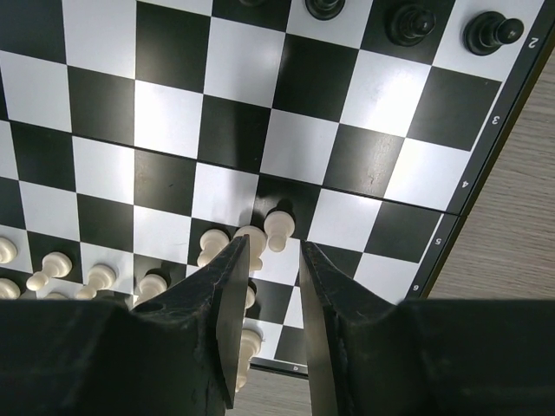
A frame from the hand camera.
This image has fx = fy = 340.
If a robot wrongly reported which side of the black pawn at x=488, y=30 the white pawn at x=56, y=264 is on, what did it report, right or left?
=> Right.
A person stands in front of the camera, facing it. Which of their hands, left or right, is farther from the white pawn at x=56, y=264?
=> Left.
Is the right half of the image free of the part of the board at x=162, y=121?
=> Yes.
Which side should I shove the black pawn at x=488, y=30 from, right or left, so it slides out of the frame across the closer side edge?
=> Left.
